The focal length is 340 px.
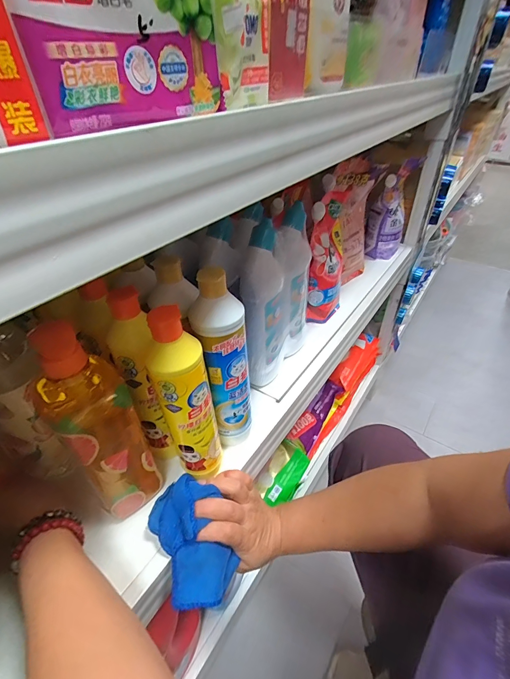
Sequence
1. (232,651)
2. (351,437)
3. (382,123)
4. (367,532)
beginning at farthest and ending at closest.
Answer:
1. (232,651)
2. (351,437)
3. (382,123)
4. (367,532)

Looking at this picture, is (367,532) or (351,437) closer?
(367,532)

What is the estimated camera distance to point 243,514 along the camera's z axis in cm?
38.5

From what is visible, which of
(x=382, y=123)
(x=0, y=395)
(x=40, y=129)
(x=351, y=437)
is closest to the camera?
(x=40, y=129)

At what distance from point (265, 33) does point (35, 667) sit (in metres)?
0.469

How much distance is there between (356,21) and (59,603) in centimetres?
59.1

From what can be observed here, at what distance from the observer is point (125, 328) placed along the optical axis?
0.323 metres

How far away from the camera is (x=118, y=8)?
160 millimetres

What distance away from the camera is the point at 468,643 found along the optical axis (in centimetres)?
24.2

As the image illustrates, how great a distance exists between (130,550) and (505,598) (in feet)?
1.098

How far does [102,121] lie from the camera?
0.172m

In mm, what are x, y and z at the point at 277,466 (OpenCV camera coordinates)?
(51, 294, 785)

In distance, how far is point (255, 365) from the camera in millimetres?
512

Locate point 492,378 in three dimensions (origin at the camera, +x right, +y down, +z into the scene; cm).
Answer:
(97.7, 16.1, 139.9)

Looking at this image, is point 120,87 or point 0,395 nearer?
point 120,87

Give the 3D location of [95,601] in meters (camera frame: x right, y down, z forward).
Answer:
(-0.125, 0.206, 0.267)

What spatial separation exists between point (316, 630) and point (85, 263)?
0.945 metres

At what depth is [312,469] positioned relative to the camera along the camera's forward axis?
34.07 inches

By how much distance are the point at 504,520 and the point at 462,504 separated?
0.035 metres

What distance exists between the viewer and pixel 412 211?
0.961 m

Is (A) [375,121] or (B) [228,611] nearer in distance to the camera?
(A) [375,121]

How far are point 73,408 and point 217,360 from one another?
144 mm

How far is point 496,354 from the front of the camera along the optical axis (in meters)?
1.448
